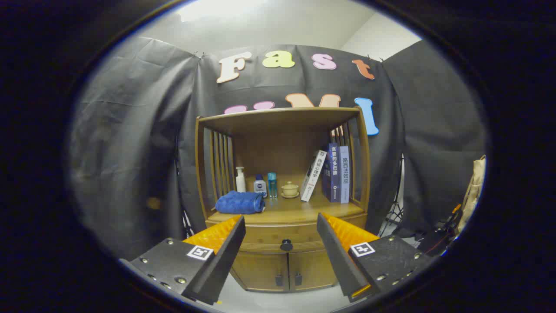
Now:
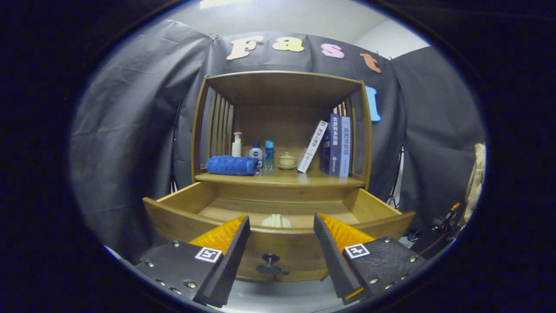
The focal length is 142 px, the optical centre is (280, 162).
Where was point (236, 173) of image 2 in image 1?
[245, 212]
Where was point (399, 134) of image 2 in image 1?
[398, 142]
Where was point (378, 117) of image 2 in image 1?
[375, 130]
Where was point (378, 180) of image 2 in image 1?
[380, 191]
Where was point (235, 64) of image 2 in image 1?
[226, 88]
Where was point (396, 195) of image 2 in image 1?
[399, 200]
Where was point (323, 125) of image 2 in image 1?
[322, 155]
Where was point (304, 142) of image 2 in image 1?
[304, 168]
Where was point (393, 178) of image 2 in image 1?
[395, 185]
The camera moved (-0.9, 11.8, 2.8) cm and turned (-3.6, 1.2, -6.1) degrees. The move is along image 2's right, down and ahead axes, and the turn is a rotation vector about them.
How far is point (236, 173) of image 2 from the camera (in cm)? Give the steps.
Same point in image 1: (245, 212)
Lens distortion: too large to triangulate
Estimated depth ≈ 44.1 cm
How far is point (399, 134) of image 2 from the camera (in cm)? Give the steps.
Same point in image 1: (398, 142)
Lens distortion: too large to triangulate
Estimated depth ≈ 76.4 cm
